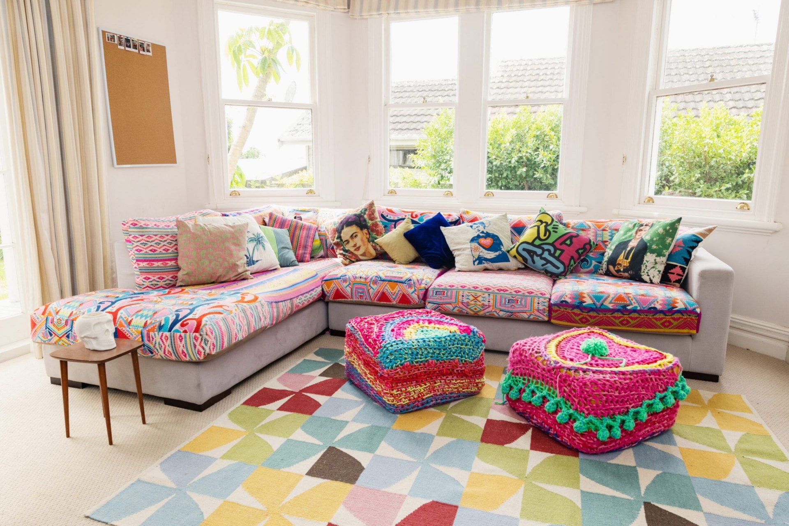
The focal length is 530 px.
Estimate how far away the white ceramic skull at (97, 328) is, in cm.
228.9
